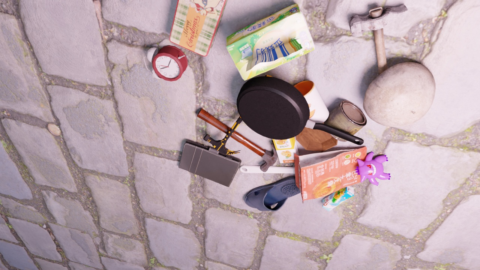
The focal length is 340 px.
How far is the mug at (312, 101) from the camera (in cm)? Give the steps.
Endpoints: (303, 80), (323, 123)
Real size ≈ 12.9 cm
Size in pixels = √((323 − 303)² + (123 − 80)²) = 47 px
Depth = focal length × real size / size in pixels = 340 × 12.9 / 47 = 93.3 cm
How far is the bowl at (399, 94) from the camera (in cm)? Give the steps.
Endpoints: (364, 94), (434, 94)
Real size ≈ 17.2 cm
Size in pixels = 434 − 364 = 70 px
Depth = focal length × real size / size in pixels = 340 × 17.2 / 70 = 83.5 cm
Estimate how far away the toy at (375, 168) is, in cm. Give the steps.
Endpoints: (358, 174), (390, 174)
Real size ≈ 9.8 cm
Size in pixels = 390 − 358 = 32 px
Depth = focal length × real size / size in pixels = 340 × 9.8 / 32 = 104.1 cm
